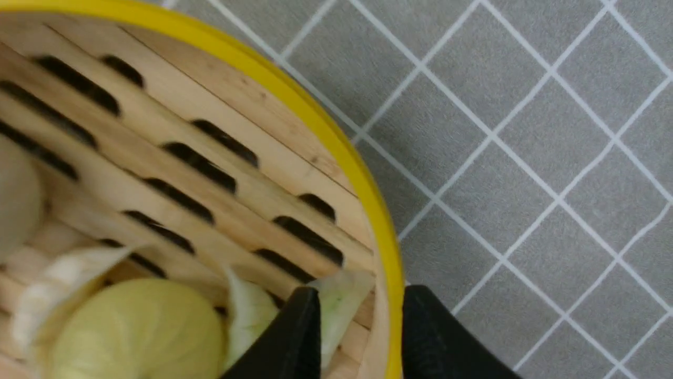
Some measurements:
Prompt: From this vantage point, how far off is pixel (249,28)? Answer in centimetres.
Response: 19.7 cm.

Prompt: Tell me the distance from the viewpoint to pixel (321,20). Answer in centimetres.
Response: 20.0 cm.

Prompt: Is the camera closer to pixel (629,257) than to pixel (155,161)? Reply YES or NO.
Response: NO.

Prompt: depth of pixel (251,225)
Answer in centimetres.
Response: 19.3 cm.

Prompt: how far away is pixel (564,318) from the camera in this shot
Answer in centimetres.
Response: 24.5 cm.

